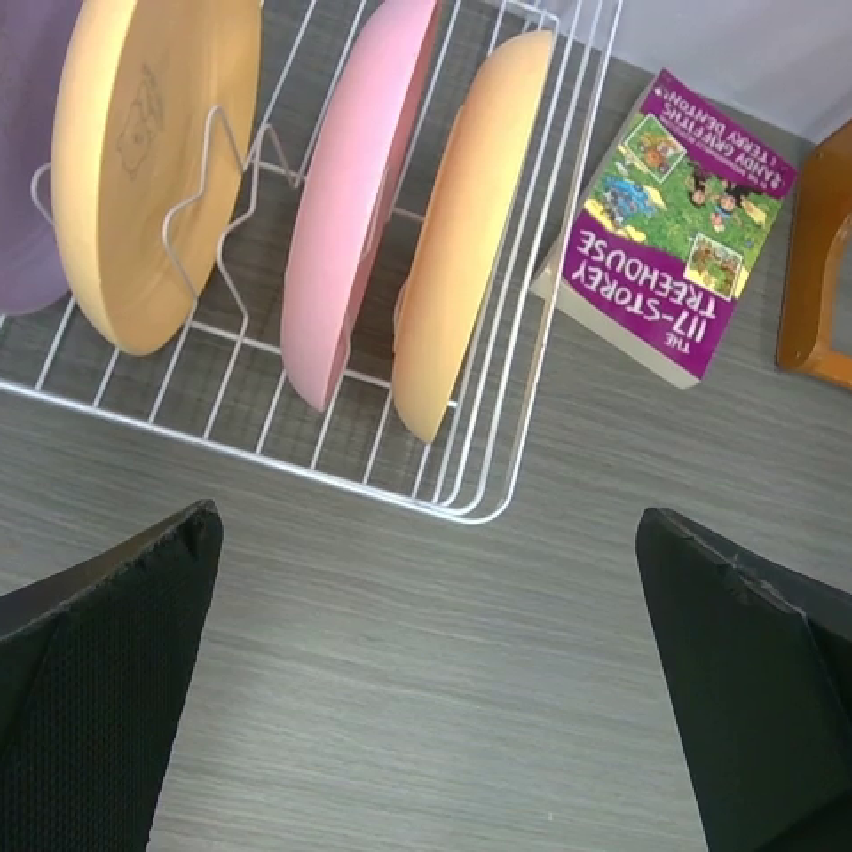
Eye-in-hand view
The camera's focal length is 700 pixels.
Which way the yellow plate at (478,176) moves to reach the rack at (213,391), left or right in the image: left.
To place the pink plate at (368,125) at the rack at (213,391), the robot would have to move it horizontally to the left in the image.
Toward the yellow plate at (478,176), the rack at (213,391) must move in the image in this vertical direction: up.
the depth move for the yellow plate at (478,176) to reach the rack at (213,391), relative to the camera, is farther
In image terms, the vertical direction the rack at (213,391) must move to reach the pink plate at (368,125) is up.
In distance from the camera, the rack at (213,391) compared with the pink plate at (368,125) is farther.
